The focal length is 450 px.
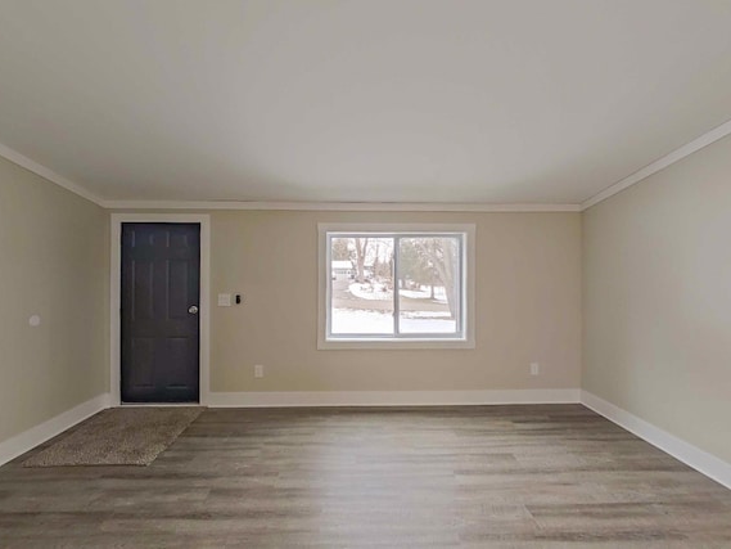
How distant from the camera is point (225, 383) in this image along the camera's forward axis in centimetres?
463

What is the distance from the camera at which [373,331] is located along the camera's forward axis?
4.86m

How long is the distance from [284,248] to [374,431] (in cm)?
205

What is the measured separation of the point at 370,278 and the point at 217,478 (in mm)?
2540

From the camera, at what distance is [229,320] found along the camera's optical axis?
4.65 meters

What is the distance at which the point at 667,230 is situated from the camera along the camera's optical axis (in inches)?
134

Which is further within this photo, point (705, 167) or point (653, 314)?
point (653, 314)

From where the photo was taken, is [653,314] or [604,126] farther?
[653,314]

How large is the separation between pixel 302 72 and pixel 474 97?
35.8 inches

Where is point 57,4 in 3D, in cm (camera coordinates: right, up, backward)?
(-113, 98, -161)

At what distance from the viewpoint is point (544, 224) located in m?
4.80

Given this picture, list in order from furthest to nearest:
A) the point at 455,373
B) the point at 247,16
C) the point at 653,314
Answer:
the point at 455,373 → the point at 653,314 → the point at 247,16

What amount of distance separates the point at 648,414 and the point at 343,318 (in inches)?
114

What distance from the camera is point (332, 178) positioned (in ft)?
12.4

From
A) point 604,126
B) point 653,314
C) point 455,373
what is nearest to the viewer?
point 604,126

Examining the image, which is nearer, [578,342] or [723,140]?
[723,140]

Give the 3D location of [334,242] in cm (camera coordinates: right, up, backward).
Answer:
(-34, 35, -484)

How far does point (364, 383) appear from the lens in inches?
185

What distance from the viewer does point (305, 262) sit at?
15.4ft

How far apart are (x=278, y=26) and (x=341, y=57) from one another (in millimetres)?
318

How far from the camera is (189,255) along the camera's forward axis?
4661mm

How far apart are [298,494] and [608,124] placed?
116 inches

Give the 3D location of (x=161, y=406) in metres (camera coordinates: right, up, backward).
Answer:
(-2.11, -1.36, -4.57)
